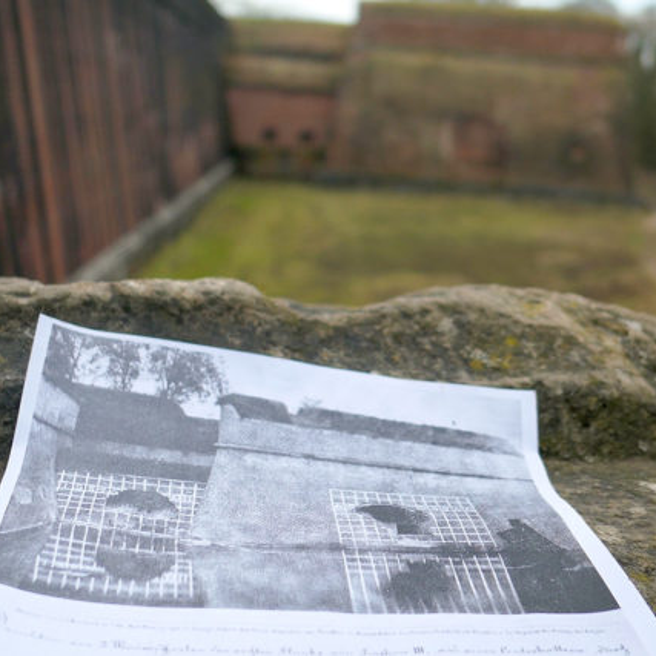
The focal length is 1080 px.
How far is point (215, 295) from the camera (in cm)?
42.4
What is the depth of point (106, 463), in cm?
36.7
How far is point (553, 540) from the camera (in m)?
0.363
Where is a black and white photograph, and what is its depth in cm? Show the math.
Position in the image: (274, 493)
Opposite edges: (25, 457), (578, 544)
Apparent span = √((578 - 25)² + (544 - 457)²) = 560 px
Actual span ≈ 19.0 cm
Depth = focal length · actual span / apparent span = 1080 · 19.0 / 560 = 36.6 cm
